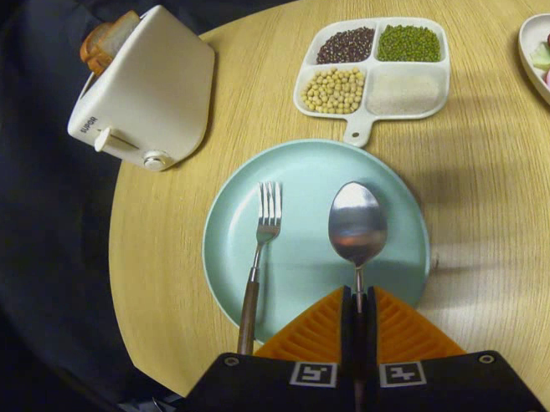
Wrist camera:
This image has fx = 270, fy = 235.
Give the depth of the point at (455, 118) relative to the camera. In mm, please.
203 millimeters
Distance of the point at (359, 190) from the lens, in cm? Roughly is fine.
19 centimeters
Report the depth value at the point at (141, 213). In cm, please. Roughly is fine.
43 centimeters
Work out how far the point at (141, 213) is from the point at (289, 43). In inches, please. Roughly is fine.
15 inches
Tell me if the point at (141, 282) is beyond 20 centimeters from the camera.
Yep
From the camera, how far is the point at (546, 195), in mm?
148 millimeters
